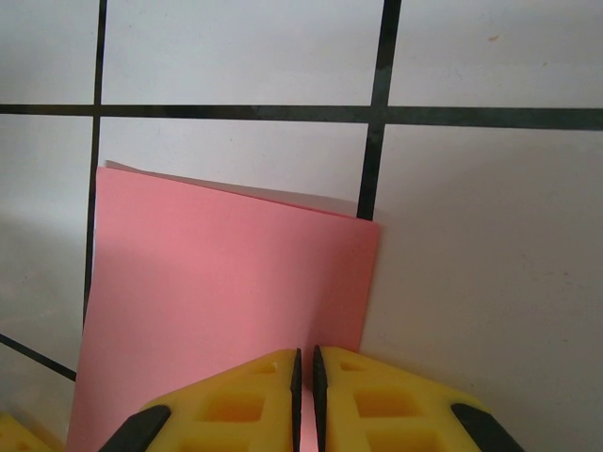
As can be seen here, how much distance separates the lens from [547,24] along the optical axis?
6.9 centimetres

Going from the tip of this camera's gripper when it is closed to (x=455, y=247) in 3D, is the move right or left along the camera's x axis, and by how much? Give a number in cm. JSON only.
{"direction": "right", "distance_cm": 3.1}

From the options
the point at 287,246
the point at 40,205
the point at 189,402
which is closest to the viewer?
the point at 189,402

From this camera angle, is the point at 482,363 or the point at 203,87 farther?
the point at 203,87

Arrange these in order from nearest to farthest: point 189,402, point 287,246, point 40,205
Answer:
point 189,402
point 287,246
point 40,205

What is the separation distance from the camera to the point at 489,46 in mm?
74

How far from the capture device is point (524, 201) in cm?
7.3

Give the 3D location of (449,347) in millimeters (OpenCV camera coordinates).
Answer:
(32, 26, 80)

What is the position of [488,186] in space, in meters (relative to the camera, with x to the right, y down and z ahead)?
(0.038, -0.009, 0.075)

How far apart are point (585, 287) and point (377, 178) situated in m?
0.045

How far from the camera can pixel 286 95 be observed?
9.5cm

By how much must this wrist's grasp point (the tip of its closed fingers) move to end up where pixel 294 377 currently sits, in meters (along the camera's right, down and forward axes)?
(-0.003, -0.004, -0.016)

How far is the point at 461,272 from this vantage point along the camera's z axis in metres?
0.078

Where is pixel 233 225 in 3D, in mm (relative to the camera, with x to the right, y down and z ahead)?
(-19, -1, 103)

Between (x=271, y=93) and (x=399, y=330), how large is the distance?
0.067 metres

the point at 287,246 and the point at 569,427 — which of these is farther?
the point at 287,246

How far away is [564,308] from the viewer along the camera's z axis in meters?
0.070

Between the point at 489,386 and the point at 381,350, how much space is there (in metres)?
0.023

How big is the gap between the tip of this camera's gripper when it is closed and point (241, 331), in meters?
0.023

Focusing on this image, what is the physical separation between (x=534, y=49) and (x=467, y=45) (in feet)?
0.040

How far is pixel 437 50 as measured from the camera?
0.078 meters

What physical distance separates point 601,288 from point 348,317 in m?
0.050

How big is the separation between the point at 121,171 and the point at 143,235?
0.023 meters

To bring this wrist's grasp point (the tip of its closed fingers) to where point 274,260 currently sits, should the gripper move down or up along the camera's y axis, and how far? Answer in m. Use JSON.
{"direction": "up", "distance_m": 0.026}

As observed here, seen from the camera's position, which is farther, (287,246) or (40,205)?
(40,205)

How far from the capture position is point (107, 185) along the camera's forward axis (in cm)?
12.7

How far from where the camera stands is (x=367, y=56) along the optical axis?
3.34 inches
